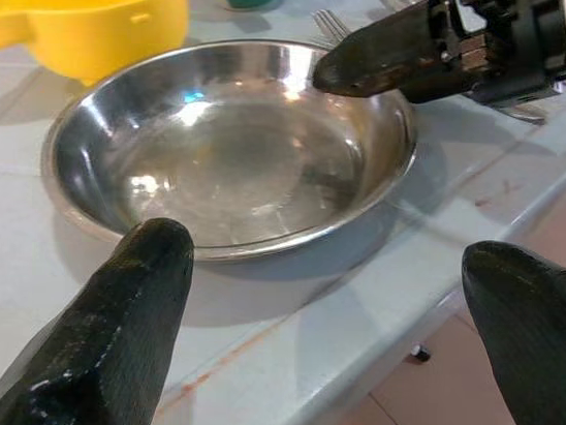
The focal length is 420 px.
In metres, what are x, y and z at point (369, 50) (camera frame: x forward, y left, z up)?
(0.182, -0.037, 0.070)

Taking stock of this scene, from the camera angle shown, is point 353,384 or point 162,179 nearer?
point 353,384

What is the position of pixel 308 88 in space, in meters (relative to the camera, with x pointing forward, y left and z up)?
(0.240, -0.015, 0.070)

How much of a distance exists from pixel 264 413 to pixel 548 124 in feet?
0.69

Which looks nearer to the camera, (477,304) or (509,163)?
(477,304)

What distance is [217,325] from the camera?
15.4 cm

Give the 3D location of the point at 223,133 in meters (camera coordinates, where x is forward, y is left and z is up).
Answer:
(0.232, 0.032, 0.042)

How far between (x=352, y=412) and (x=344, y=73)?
0.15 m

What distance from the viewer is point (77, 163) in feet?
0.64

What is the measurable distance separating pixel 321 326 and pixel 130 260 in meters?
0.09

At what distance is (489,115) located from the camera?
0.23 meters

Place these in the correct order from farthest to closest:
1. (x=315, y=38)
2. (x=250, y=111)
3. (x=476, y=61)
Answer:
(x=315, y=38) → (x=250, y=111) → (x=476, y=61)

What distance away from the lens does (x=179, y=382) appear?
139 mm

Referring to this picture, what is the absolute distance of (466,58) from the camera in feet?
0.53

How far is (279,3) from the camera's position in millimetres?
379

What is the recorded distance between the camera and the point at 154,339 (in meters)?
0.08

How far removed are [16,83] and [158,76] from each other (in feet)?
0.40

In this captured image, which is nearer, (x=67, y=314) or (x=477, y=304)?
(x=67, y=314)

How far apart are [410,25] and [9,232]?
0.19 meters

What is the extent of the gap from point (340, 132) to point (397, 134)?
0.04m

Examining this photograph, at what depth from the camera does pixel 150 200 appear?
0.20 metres

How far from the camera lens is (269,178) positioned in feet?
0.69

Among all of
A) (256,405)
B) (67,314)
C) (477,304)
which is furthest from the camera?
(256,405)
